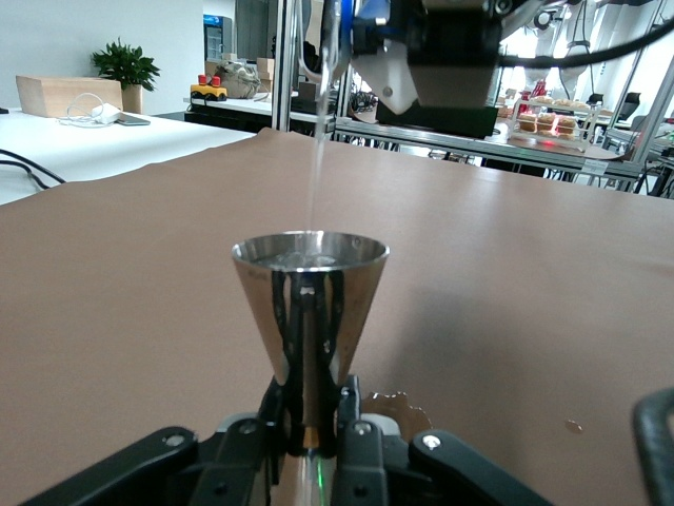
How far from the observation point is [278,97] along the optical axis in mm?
1134

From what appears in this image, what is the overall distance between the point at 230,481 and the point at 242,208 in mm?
520

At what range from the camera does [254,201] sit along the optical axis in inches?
24.05

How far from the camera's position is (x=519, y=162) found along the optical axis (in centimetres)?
159.9

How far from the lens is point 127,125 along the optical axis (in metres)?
1.078

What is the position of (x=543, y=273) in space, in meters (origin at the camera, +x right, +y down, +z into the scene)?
(0.248, 0.020, 0.495)

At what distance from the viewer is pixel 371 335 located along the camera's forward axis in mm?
339

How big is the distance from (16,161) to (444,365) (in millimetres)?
722

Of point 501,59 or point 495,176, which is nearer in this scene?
point 501,59

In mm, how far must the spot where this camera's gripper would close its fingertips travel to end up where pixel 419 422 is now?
121

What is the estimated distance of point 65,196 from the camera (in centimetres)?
54.2

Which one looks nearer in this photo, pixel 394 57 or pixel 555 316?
pixel 394 57

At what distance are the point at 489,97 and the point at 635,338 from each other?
29.4cm

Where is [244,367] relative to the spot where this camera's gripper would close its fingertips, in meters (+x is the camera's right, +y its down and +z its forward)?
(-0.057, 0.015, 0.122)

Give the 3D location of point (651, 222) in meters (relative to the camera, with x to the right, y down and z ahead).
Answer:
(0.592, -0.066, 0.770)

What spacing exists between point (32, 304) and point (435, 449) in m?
0.346

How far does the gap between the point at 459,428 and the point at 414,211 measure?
0.444 m

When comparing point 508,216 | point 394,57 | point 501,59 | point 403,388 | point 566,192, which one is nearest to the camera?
point 501,59

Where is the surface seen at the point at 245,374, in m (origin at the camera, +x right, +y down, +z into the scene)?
(-0.065, 0.081, 0.280)

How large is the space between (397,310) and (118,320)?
0.234 meters

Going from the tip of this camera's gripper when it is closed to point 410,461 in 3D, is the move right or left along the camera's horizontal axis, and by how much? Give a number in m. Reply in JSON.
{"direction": "right", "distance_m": 0.029}

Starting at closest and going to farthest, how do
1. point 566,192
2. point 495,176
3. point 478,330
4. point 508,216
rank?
1. point 478,330
2. point 508,216
3. point 566,192
4. point 495,176

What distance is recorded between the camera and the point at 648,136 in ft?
4.833

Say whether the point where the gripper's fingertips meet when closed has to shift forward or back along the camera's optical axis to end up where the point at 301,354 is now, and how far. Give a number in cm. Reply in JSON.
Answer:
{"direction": "back", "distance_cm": 5.0}

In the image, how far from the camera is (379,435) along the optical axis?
4.55 inches

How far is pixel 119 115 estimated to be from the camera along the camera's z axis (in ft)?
3.662

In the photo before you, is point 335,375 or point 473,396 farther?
point 473,396
